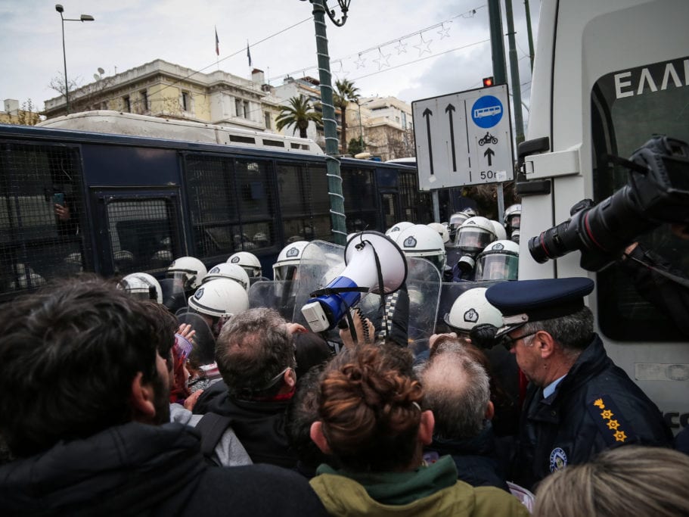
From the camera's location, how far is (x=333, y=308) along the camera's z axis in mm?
2859

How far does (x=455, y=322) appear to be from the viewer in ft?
11.2

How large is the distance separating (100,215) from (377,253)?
429cm

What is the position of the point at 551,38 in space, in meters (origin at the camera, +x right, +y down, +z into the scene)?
(0.86, -0.92, 2.07)

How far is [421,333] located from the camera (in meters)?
3.69

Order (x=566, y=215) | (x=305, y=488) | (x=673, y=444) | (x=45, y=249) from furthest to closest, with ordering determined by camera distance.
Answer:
(x=45, y=249) > (x=566, y=215) > (x=673, y=444) > (x=305, y=488)

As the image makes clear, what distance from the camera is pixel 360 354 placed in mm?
1576

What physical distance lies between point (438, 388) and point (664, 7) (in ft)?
5.56

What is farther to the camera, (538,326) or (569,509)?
(538,326)

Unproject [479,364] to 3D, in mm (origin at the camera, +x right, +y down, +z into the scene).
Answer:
(592, 465, 2181)

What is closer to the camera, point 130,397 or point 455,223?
point 130,397

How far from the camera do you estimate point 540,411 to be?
6.92 feet

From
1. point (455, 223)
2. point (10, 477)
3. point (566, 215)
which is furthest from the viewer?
point (455, 223)

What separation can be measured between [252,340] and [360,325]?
1.10 meters

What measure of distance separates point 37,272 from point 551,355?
213 inches

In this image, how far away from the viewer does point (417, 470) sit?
4.68 ft

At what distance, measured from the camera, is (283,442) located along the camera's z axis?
1.97 meters

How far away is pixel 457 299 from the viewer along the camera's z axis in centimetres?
359

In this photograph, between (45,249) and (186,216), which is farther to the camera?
(186,216)

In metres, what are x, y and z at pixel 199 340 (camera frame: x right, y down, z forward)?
(-1.13, 0.64, 3.87)

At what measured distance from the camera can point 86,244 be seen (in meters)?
5.92

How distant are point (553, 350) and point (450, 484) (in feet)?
3.12

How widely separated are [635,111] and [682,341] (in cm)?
94
